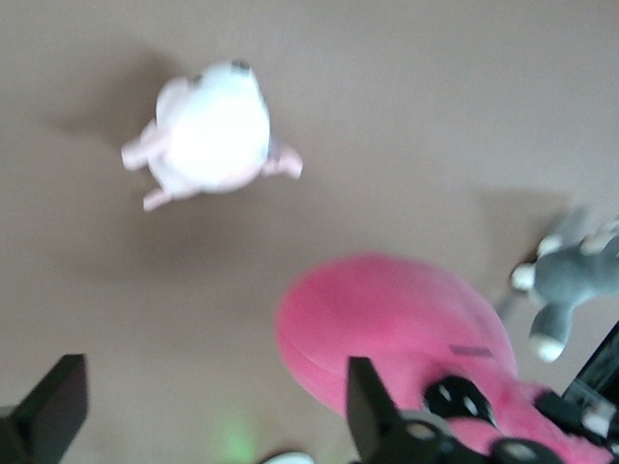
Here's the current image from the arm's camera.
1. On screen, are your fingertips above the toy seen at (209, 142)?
no
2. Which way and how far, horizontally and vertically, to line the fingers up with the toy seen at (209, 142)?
left 2cm / up 10cm
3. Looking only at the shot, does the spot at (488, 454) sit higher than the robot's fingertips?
no
